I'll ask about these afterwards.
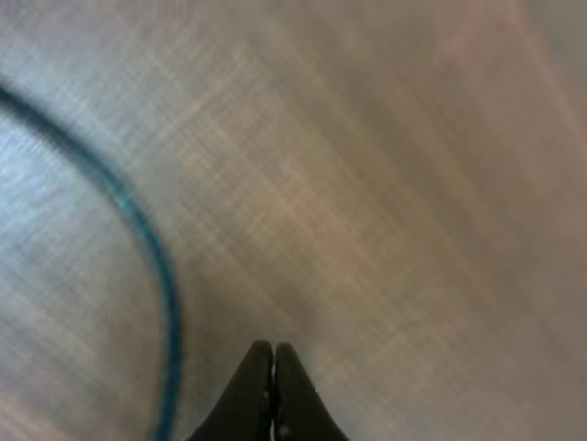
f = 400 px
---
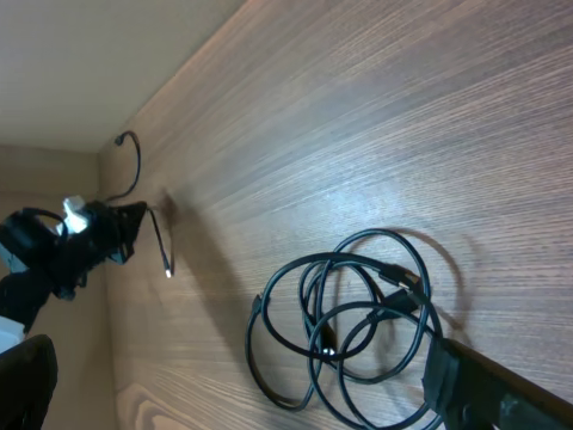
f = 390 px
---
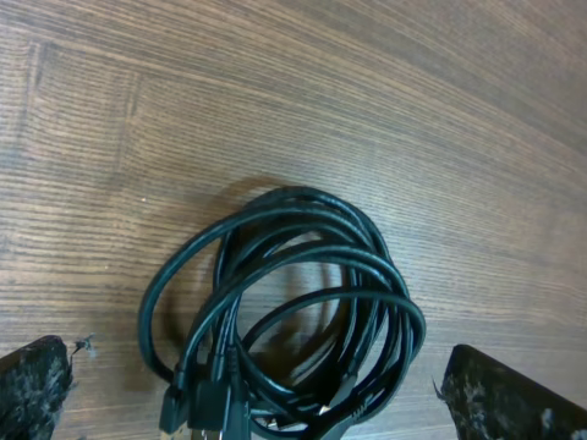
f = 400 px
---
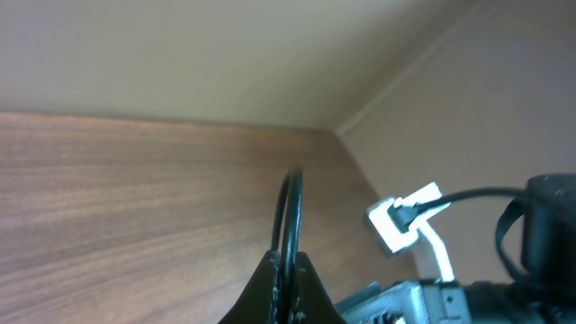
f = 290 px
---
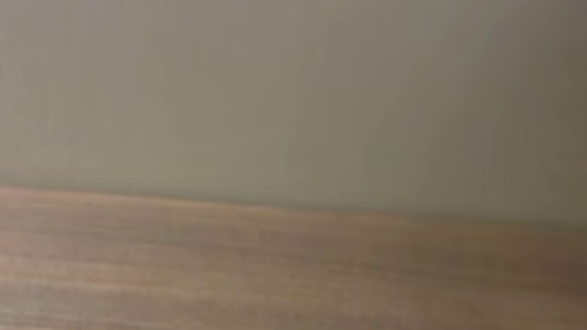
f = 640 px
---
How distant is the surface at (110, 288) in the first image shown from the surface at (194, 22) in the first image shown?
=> 92 millimetres.
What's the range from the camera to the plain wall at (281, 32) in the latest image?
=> 580 millimetres.
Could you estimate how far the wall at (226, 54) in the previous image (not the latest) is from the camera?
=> 510 millimetres.
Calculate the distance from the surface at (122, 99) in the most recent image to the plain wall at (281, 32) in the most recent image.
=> 162 millimetres.
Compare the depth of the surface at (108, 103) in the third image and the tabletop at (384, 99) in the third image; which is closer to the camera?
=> The surface at (108, 103) in the third image.
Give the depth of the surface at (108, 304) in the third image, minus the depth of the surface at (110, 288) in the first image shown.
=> 49 millimetres.
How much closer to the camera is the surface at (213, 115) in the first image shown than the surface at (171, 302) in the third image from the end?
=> 47 millimetres.
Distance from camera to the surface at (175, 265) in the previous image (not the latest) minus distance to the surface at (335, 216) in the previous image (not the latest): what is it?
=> -302 millimetres.
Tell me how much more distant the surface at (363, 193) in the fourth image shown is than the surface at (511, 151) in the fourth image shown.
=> 172 millimetres.
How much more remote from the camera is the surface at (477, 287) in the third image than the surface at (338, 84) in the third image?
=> 90 millimetres.
